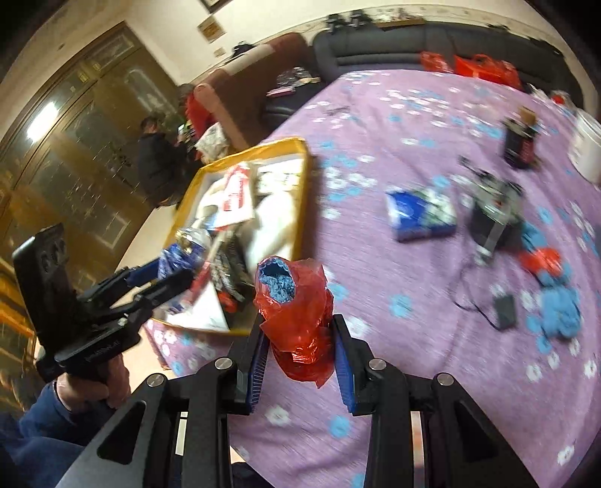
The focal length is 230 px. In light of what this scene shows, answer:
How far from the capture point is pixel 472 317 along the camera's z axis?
168 mm

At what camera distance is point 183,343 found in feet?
0.918

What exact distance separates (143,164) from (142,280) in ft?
6.333

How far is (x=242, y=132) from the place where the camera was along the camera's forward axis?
1258mm

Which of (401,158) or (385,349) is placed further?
(401,158)

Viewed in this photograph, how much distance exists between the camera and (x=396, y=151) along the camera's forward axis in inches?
12.00

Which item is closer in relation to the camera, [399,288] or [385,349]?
[385,349]

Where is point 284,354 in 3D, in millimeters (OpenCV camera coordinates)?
(-6, 47, 108)

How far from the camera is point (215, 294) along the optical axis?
0.881 feet

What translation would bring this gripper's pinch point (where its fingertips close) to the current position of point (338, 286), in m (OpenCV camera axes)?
(0.043, -0.007, 0.116)

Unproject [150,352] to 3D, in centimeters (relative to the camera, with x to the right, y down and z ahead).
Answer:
(-115.4, 73.6, 144.5)

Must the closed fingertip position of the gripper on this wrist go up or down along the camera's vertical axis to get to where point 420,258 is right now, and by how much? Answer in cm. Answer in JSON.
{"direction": "up", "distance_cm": 3.7}

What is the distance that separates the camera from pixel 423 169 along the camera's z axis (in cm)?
26.7

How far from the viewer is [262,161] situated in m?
0.403

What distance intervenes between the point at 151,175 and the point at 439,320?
6.855 feet

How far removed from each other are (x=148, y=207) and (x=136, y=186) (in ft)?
1.142

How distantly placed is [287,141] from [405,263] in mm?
280

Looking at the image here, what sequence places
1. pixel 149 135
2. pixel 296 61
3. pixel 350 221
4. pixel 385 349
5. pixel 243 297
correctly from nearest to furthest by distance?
pixel 385 349 → pixel 243 297 → pixel 350 221 → pixel 296 61 → pixel 149 135

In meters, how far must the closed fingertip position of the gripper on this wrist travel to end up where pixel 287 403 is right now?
0.126

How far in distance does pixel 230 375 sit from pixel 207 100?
148.1 centimetres

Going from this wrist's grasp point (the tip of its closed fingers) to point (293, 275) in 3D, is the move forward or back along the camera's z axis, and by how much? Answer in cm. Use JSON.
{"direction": "back", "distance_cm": 2.6}

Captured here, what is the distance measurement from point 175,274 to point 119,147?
3138mm

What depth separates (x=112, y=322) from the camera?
11.6 cm

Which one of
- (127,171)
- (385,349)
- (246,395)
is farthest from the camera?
(127,171)

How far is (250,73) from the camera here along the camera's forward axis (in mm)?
1067

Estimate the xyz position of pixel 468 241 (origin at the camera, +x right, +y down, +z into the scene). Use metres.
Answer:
(0.188, -0.020, 0.201)
